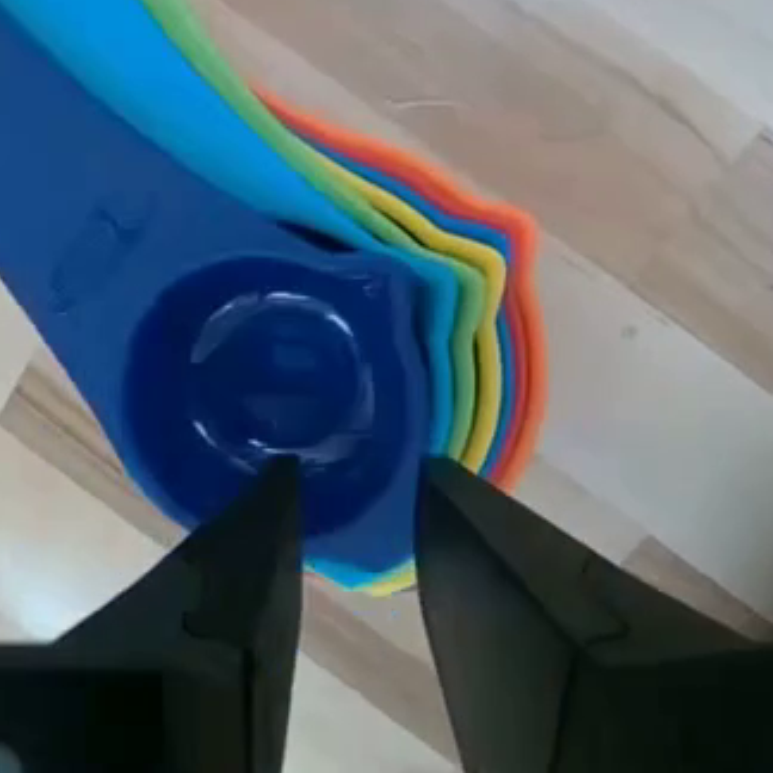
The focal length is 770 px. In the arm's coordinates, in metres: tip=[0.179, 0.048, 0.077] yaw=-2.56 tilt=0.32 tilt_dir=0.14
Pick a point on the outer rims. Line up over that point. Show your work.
Outer rims: at (480, 354)
Where the gripper would land: (377, 465)
Offset right in the picture ≈ 0.014 m
Offset up in the picture ≈ 0.018 m
Picture right, in the arm's axes = (cos(yaw), sin(yaw)) = (cos(-2.56), sin(-2.56)) = (-0.836, -0.549)
Picture up, in the arm's axes = (-sin(yaw), cos(yaw)) = (0.549, -0.836)
Move = offset right × picture right + offset up × picture up = 0.014 × (-0.836, -0.549) + 0.018 × (0.549, -0.836) = (-0.002, -0.023) m
New position = tip + move = (0.179, 0.048) + (-0.002, -0.023) = (0.177, 0.025) m
Distance to move = √((-0.002)² + (-0.023)²) = 0.023 m
Already lined up (within 0.02 m)? 0.023 ≥ 0.02, so no
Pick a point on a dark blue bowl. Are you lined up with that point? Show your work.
Dark blue bowl: at (261, 390)
Where the gripper would land: (377, 465)
Offset right in the picture ≈ -0.020 m
Offset up in the picture ≈ 0.010 m
Picture right, in the arm's axes = (cos(yaw), sin(yaw)) = (cos(-2.56), sin(-2.56)) = (-0.836, -0.549)
Picture up, in the arm's axes = (-sin(yaw), cos(yaw)) = (0.549, -0.836)
Move = offset right × picture right + offset up × picture up = -0.020 × (-0.836, -0.549) + 0.010 × (0.549, -0.836) = (0.022, 0.003) m
New position = tip + move = (0.179, 0.048) + (0.022, 0.003) = (0.201, 0.051) m
Distance to move = √(0.022² + 0.003²) = 0.022 m
Lined up (within 0.02 m)? 0.022 ≥ 0.02, so no
